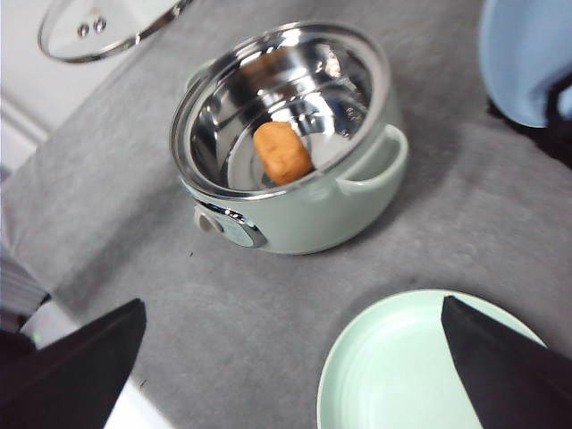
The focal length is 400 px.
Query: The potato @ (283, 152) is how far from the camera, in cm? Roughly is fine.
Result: Roughly 42 cm from the viewpoint.
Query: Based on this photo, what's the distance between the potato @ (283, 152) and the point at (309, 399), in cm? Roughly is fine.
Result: Roughly 24 cm.
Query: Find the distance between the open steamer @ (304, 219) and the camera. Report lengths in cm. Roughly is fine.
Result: I'd say 38 cm.
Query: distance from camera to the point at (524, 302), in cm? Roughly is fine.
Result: Somewhere near 36 cm.
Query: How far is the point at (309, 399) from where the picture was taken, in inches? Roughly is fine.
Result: Looks like 15 in.
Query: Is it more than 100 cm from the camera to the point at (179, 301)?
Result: no
